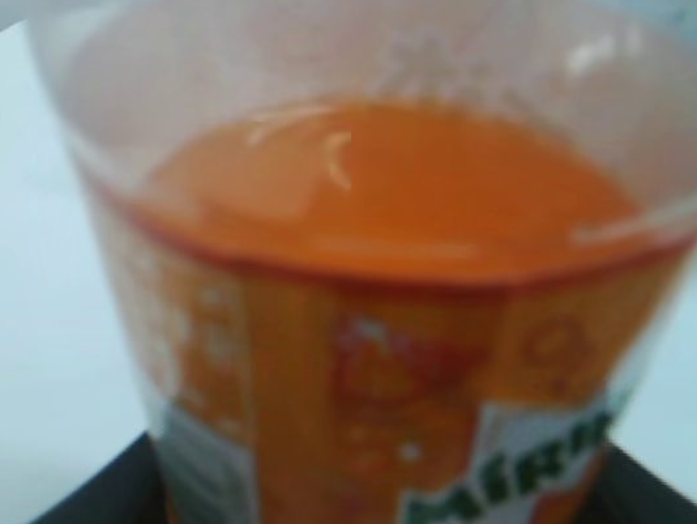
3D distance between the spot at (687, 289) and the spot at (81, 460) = 0.255 metres
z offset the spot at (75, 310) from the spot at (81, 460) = 0.052 metres
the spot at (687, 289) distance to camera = 0.289 metres
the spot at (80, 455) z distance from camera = 0.212 metres
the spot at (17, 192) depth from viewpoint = 0.324 metres
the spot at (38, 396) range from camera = 0.228 metres
